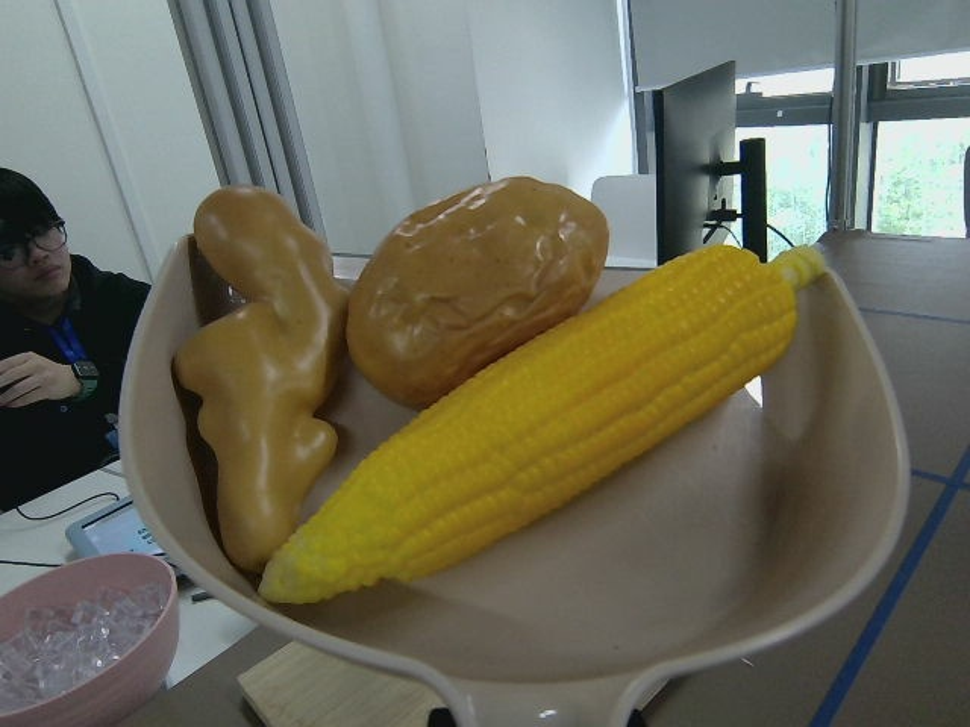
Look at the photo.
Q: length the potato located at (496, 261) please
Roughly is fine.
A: I'd guess 3 in.
